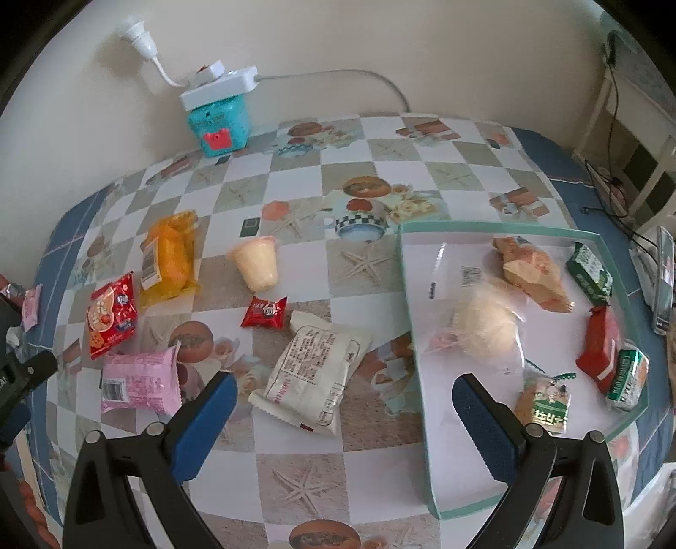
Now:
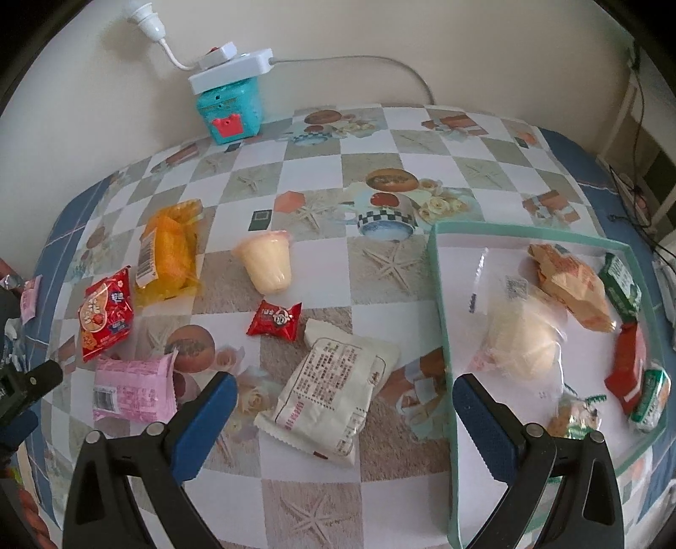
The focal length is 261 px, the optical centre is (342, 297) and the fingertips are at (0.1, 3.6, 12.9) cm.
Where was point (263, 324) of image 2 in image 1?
[254, 316]
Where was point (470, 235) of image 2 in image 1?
[434, 233]
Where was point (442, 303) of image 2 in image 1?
[406, 292]
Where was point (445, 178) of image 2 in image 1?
[416, 182]
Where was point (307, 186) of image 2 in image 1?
[291, 196]
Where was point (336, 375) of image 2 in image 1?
[317, 355]
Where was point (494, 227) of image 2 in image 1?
[458, 225]
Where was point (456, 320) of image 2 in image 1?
[419, 306]
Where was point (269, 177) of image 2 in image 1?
[256, 188]
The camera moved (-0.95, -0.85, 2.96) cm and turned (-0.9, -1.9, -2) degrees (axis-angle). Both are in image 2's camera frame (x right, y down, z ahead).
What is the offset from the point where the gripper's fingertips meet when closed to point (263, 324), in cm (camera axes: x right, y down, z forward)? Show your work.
Match in image 1: (254, 316)
Lens distortion: small
Corrected for the turn = (254, 316) rotated by (0.9, 1.9, 2) degrees = (263, 309)
Parallax in y = 309 − 324 = -15 px
Pixels from centre = 309 − 297 = 12 px
Depth = (focal length × move down − pixels from centre × move ahead) ÷ parallax = (261 × (-0.85) − 12 × 2.96) ÷ (-15) = (-221.85 − 35.52) ÷ (-15) = -257.37 ÷ (-15) = 17.2 cm
Right of the camera ≈ -5.4 cm
Down from the camera ≈ 1.8 cm
Offset = (right, down, depth) − fingertips = (-5.4, 1.8, 17.2) − (0.1, 3.6, 12.9) = (-5.5, -1.8, 4.3) cm
Would closing now pinch that exact spot? no
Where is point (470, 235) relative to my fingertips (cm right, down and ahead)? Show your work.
Match in image 1: (434, 233)
Lens distortion: too large to triangulate
Depth by eye ≈ 18.6 cm
Right of the camera ≈ 10.2 cm
Down from the camera ≈ -5.0 cm
Offset = (right, down, depth) − fingertips = (10.2, -5.0, 18.6) − (0.1, 3.6, 12.9) = (10.1, -8.6, 5.7) cm
Would closing now pinch that exact spot? no
